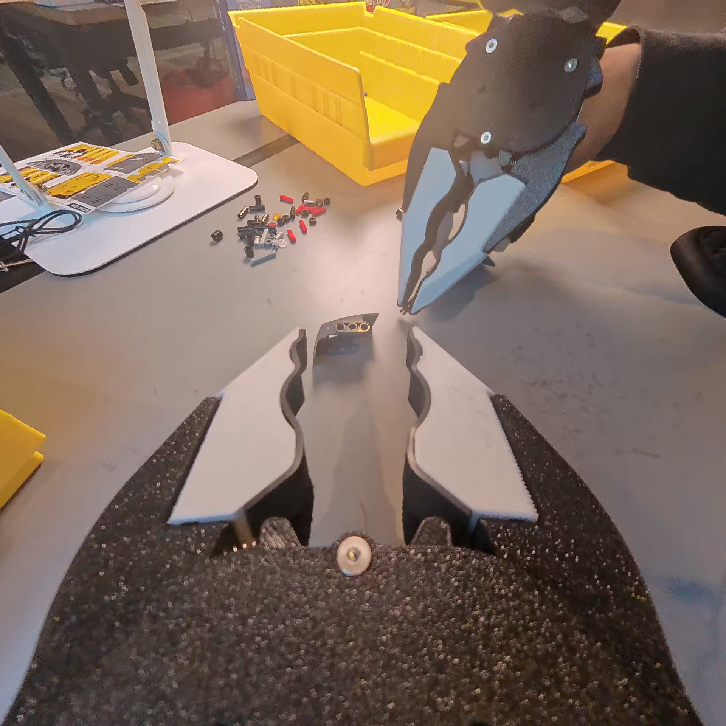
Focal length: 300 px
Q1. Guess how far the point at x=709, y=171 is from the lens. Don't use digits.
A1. Two hundred eight millimetres

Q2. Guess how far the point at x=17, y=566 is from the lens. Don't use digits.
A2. One hundred forty-three millimetres

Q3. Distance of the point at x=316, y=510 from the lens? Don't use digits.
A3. One hundred sixty-two millimetres

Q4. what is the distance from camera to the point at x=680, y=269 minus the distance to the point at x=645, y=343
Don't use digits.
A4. Forty-eight millimetres

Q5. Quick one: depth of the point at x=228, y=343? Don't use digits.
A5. Two hundred twenty-two millimetres

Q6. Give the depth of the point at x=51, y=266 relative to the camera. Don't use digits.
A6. Two hundred fifty-five millimetres

